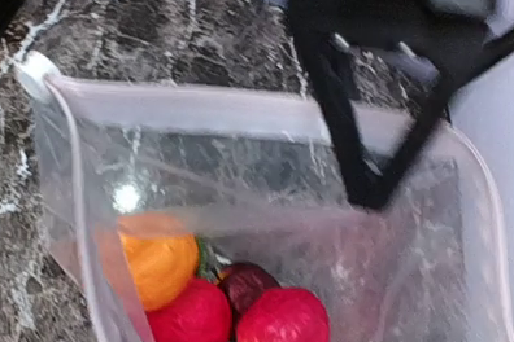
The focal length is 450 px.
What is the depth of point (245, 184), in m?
0.180
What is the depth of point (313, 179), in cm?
17.3
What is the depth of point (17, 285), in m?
0.371
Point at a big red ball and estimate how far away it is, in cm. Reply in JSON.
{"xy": [191, 329], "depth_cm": 32.2}
